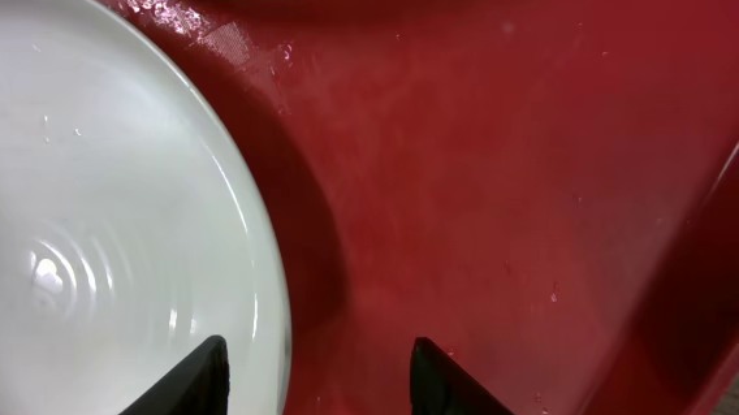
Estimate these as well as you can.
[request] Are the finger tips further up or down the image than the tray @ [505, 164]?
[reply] down
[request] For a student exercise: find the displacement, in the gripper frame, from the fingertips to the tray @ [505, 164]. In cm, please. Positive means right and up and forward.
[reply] [+4.8, +3.4, +3.2]
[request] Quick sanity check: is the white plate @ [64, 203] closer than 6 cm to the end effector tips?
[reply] no
